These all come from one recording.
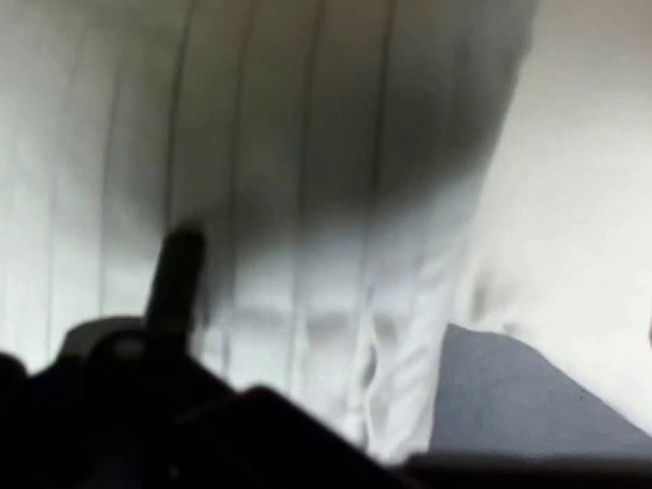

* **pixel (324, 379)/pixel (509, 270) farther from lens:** pixel (509, 270)
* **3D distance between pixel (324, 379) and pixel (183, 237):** 4.0 cm
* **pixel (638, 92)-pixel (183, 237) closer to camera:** pixel (183, 237)
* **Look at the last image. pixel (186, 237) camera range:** 15.1 cm
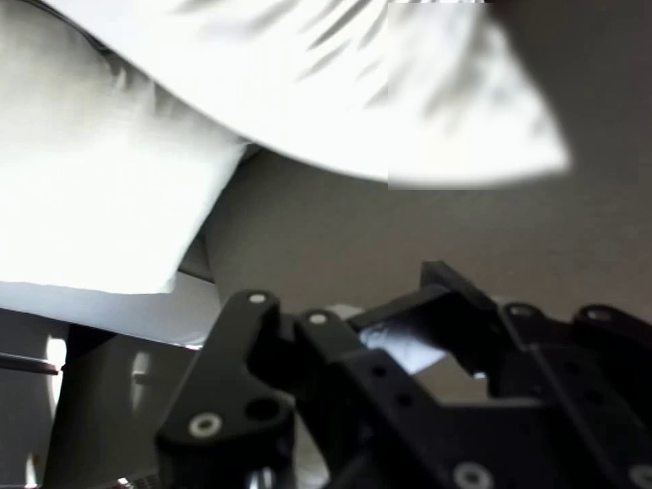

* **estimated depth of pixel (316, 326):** 11.8 cm
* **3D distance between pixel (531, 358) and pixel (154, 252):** 43.8 cm
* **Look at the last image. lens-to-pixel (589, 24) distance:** 34.5 cm
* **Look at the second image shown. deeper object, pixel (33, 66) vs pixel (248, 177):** pixel (248, 177)
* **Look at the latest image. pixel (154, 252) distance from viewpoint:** 48.4 cm
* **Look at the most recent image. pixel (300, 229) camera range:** 51.3 cm
